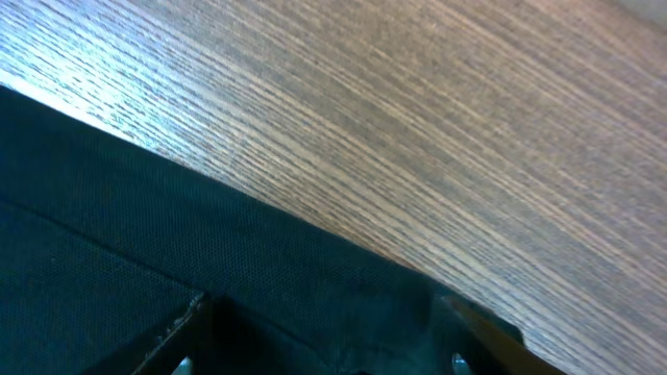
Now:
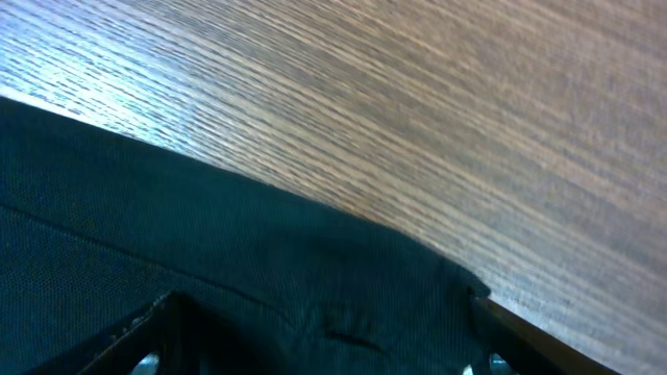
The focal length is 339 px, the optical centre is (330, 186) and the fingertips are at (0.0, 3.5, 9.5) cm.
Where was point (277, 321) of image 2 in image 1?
[311, 357]
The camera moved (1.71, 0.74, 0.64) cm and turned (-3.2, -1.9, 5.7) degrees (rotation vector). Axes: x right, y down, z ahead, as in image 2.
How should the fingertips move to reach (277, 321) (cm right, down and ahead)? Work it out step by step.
In image 1: (311, 357)
Lens distortion: small
Without the rotation = (311, 357) rotated by (3.2, 1.9, -5.7) degrees = (338, 334)
Parallax in x = 338 - 277 = 61 px
Pixels from centre = 338 - 330 = 8 px
Depth = (focal length × move right - pixels from centre × move ahead) / parallax = (339 × 1.71 - 8 × 0.64) / 61 = (579.69 - 5.12) / 61 = 574.57 / 61 = 9.4 cm
Right of the camera = (x - centre x) × depth / focal length = (277 - 330) × 9.4 / 339 = -1.5 cm
Down from the camera = (y - centre y) × depth / focal length = (321 - 186) × 9.4 / 339 = 3.7 cm
From the fingertips = (right, down, depth) - fingertips = (-1.5, 3.7, 9.4) - (0.0, 3.5, 9.5) = (-1.5, 0.2, -0.1) cm
Would the fingertips close on that exact spot? yes
